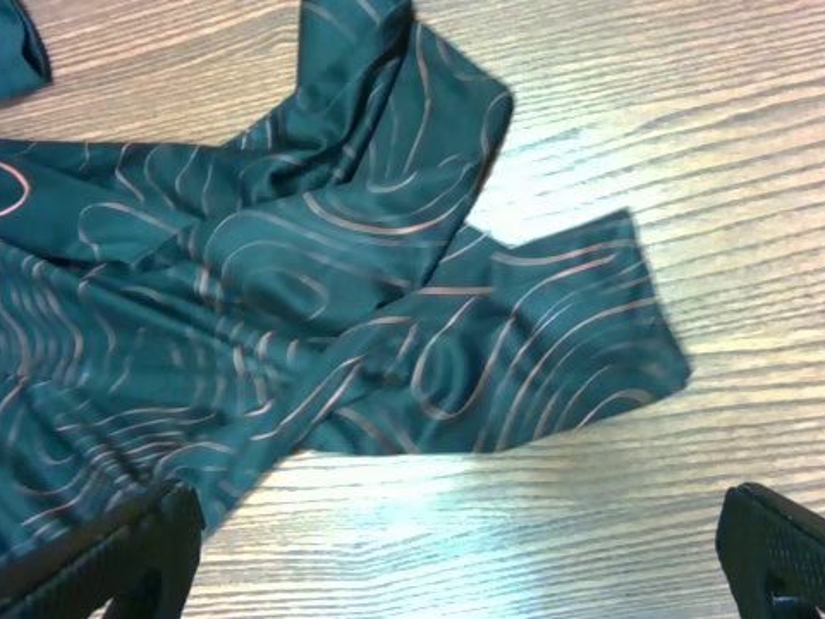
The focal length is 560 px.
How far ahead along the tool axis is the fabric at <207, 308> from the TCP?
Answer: 0.200 m
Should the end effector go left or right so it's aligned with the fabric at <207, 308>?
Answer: left
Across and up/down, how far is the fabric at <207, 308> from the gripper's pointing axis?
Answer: left: 0.138 m / down: 0.054 m
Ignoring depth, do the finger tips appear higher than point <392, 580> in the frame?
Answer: yes
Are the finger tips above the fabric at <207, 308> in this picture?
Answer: no
